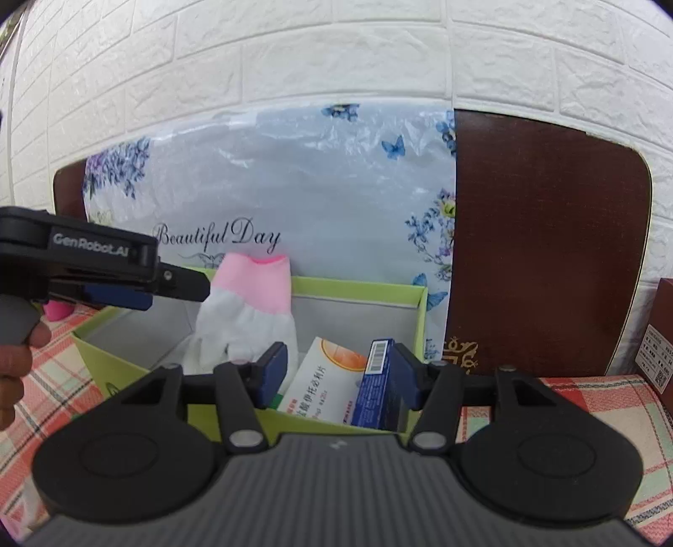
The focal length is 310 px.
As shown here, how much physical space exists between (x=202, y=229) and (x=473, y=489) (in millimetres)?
325

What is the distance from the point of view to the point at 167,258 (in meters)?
0.336

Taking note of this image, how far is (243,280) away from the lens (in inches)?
11.07

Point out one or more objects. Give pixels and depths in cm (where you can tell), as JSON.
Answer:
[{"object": "blue box", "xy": [374, 391]}, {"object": "glove", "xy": [253, 302], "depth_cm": 26.9}, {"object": "white-and-orange medicine box", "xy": [321, 379]}, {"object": "brown panel", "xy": [547, 253], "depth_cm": 22.8}]

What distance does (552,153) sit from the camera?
20.0 cm

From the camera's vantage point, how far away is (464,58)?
209mm

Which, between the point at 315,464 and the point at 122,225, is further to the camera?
the point at 122,225

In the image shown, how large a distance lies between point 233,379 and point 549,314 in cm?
28.0

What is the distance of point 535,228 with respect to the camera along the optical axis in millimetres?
225

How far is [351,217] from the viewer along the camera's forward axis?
10.38 inches

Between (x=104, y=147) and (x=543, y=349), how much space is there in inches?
23.91

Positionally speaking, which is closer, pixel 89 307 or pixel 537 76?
pixel 537 76

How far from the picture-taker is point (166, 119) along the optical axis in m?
0.299

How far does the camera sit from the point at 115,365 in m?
0.176

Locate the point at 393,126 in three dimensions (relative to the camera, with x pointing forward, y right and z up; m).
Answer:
(0.229, 0.045, 0.117)

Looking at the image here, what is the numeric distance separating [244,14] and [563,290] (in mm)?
420

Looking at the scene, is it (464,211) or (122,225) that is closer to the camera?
(464,211)

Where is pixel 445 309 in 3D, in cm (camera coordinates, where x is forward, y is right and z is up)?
(26.9, 9.8, -3.3)
